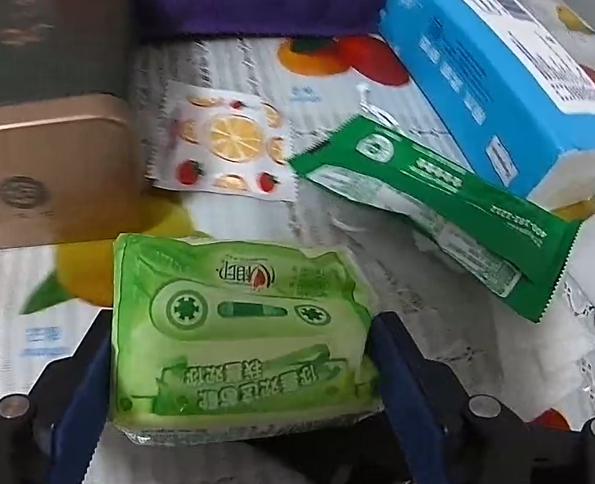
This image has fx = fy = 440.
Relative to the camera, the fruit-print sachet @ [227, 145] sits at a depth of 19.1 cm.
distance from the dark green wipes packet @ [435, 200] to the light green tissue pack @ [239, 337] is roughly 10.7 cm
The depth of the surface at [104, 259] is 15.4 cm.
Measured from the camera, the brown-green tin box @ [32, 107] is 10.6 cm away.
